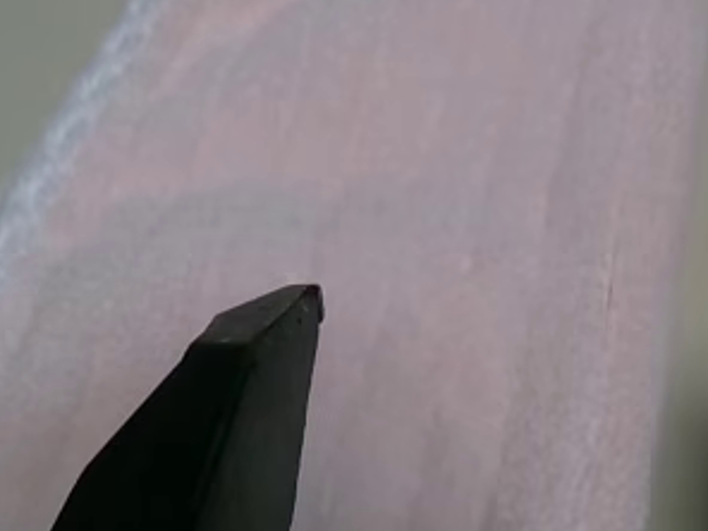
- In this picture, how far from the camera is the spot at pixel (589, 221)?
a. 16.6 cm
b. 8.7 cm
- a
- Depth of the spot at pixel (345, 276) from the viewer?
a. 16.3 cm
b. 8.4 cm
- a
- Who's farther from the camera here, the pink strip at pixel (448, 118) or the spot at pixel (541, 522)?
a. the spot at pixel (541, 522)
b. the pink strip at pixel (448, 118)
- b
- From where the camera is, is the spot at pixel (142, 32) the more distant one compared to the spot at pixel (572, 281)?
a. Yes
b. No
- a
